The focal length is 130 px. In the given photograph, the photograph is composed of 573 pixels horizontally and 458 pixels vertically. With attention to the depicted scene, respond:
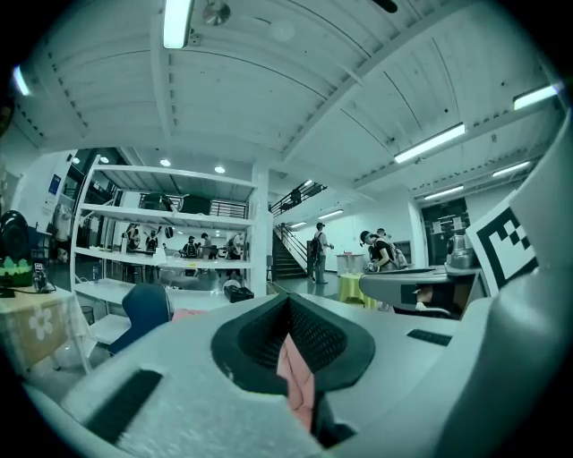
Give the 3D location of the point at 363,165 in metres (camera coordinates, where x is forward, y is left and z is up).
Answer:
(2.452, -1.591, 1.266)

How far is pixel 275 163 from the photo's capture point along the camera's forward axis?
2154 mm

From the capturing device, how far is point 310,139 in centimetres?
188.1

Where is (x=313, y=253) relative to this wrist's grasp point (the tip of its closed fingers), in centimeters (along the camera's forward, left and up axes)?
(340.2, -71.9, -66.8)

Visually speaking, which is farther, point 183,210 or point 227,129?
point 227,129

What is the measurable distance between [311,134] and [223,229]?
1.73 m

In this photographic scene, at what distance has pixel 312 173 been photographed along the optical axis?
2549 millimetres

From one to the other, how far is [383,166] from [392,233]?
177.2 cm

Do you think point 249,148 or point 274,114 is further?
point 249,148

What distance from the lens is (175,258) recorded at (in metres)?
1.02

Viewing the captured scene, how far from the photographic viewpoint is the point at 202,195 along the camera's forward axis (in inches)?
45.82

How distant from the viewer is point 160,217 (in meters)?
1.04

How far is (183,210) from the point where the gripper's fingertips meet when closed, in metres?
1.32

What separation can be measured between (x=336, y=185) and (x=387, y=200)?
5.597 ft

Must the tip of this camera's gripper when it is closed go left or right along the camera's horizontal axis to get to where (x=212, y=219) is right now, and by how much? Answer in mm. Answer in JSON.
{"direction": "left", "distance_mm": 669}

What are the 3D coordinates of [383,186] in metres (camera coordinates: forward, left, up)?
(3.061, -2.579, 1.069)

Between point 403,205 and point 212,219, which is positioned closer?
point 212,219

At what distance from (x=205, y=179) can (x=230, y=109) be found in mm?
1033

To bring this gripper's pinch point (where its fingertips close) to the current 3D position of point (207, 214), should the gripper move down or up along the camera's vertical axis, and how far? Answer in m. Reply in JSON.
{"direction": "up", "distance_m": 0.172}

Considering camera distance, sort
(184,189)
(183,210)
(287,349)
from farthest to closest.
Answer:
(184,189) > (183,210) > (287,349)

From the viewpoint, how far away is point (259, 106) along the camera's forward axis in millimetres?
1334

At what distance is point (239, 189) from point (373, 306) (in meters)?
2.44

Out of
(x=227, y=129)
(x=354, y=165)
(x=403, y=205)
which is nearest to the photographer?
(x=227, y=129)

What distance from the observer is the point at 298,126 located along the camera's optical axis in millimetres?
1665

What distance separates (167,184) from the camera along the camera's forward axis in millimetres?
1195

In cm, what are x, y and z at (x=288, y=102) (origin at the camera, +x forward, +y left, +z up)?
(128.6, -2.7, 150.1)

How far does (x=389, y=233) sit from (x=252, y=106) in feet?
13.18
